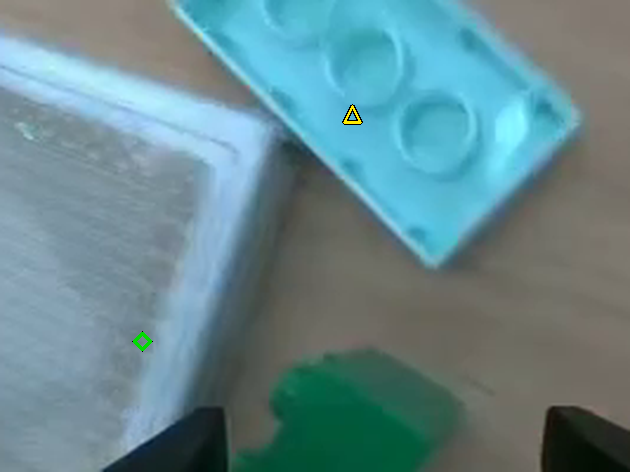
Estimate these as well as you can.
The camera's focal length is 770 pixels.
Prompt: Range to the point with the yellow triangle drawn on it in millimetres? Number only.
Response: 128

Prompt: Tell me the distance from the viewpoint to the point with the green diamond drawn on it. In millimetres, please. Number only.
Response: 130

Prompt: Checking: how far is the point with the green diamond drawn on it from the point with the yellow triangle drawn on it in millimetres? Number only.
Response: 52

